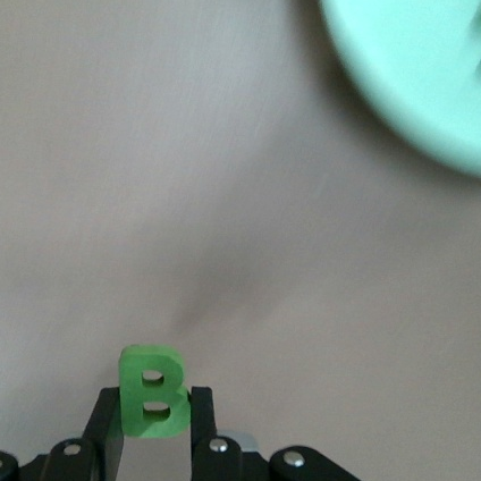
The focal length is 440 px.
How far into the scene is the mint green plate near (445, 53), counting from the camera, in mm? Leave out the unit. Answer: 201
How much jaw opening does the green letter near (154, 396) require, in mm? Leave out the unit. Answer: 22
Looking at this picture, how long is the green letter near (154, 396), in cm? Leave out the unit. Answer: 3.3
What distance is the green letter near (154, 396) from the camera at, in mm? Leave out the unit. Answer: 152
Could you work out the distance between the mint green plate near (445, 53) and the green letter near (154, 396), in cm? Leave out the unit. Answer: 19.9
